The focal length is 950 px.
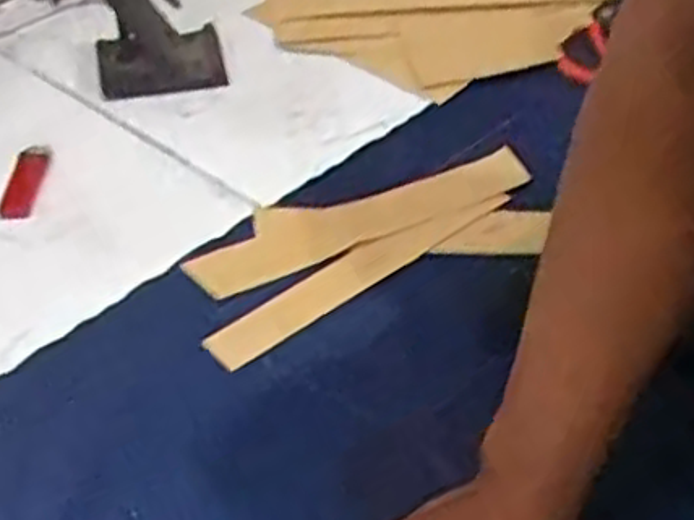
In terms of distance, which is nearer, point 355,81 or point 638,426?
point 638,426

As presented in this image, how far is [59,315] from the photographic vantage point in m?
0.639

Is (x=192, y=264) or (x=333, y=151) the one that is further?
(x=333, y=151)

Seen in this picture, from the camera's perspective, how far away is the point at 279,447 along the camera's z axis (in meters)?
0.558

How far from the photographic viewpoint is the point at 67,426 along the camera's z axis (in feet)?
1.848

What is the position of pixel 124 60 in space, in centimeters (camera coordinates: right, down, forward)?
(-20.3, -18.2, 87.5)

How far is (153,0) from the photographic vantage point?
973 mm

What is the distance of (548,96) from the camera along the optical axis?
792mm

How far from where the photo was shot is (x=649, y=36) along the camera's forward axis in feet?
1.299

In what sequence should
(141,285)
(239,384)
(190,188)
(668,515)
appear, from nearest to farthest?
(668,515) → (239,384) → (141,285) → (190,188)

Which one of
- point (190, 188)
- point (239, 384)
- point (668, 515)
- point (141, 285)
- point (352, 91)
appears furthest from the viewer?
point (352, 91)

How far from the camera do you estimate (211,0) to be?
0.976 meters

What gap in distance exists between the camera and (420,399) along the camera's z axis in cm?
57.9

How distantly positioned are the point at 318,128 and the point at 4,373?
32.9 cm

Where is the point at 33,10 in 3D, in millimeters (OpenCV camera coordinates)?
(-328, -261, 1003)

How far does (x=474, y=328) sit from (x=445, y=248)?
0.255 ft

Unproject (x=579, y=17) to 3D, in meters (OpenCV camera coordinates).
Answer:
(0.218, -0.228, 0.893)

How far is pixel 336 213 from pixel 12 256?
0.234 meters

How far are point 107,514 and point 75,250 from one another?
0.232 metres

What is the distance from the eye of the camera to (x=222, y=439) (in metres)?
0.561

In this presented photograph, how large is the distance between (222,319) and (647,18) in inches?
13.24

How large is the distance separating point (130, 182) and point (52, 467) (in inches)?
10.92
